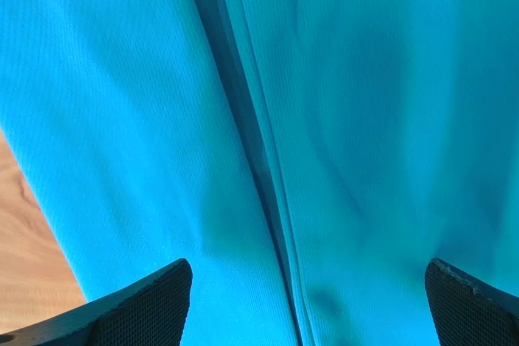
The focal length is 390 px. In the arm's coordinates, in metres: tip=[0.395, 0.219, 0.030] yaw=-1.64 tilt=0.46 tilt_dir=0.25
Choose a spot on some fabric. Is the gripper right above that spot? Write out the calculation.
Fabric: at (305, 144)
Going straight down, the gripper lands at: (313, 253)
Error right in the image ~ -0.002 m
Error up in the image ~ 0.044 m
Image right, in the arm's axes = (cos(yaw), sin(yaw)) = (cos(-1.64), sin(-1.64)) = (-0.069, -0.998)
Image up, in the arm's axes = (-sin(yaw), cos(yaw)) = (0.998, -0.069)
Move = error right * image right + error up * image up = -0.002 * (-0.069, -0.998) + 0.044 * (0.998, -0.069) = (0.044, -0.001) m
Target = tip + move = (0.395, 0.219) + (0.044, -0.001) = (0.439, 0.218) m
Length of the move = sqrt(0.044**2 + (-0.001)**2) = 0.044 m
Lined up (within 0.02 m)? 0.044 >= 0.02, so no
